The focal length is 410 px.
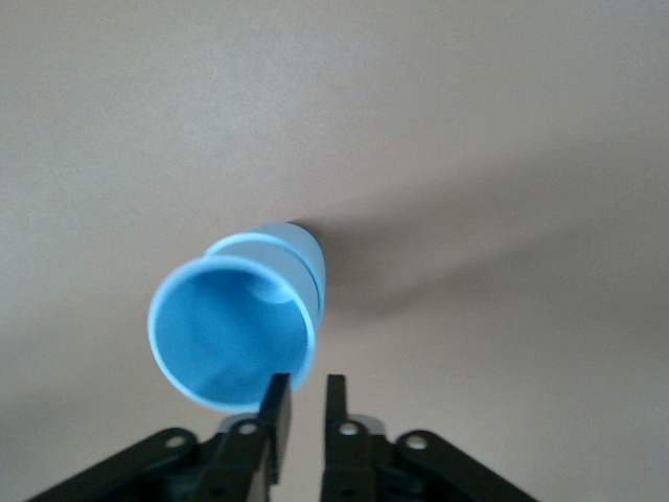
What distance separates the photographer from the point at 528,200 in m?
0.31

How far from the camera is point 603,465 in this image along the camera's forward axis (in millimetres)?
373

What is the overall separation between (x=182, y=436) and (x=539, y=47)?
324mm

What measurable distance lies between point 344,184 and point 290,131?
58 millimetres

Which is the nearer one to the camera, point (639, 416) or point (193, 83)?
point (193, 83)

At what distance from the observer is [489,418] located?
1.202ft

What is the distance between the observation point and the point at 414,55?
11.53 inches

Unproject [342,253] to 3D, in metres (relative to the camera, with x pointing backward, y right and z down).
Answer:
(-0.334, 0.004, 0.001)

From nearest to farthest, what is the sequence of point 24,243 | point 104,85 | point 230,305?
point 230,305 → point 104,85 → point 24,243

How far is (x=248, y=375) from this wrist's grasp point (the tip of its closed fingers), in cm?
6.1

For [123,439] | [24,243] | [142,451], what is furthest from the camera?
[123,439]

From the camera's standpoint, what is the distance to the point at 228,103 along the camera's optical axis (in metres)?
0.31

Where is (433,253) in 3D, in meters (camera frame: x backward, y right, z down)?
(-0.330, 0.078, 0.001)

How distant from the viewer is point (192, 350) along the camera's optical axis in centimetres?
20.5

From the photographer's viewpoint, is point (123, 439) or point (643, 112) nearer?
point (643, 112)

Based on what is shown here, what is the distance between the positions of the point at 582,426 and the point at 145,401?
0.41m

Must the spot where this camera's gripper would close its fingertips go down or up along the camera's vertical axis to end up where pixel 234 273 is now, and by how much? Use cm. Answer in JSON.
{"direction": "up", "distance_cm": 4.5}

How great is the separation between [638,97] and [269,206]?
28.6 centimetres

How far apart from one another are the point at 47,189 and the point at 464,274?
0.35 meters

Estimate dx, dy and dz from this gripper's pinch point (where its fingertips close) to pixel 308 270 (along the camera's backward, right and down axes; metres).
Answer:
(-0.069, -0.005, -0.050)

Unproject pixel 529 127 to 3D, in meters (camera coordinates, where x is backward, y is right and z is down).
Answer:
(-0.301, 0.144, -0.094)

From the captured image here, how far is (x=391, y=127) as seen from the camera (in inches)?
12.07

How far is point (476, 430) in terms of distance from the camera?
37.1 cm

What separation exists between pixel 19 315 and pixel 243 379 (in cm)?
28.9

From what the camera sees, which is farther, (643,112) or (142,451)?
(643,112)

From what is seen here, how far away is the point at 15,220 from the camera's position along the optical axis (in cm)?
34.3

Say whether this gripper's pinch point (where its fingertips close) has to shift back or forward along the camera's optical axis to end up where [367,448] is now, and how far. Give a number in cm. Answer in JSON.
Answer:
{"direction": "back", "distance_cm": 5.4}
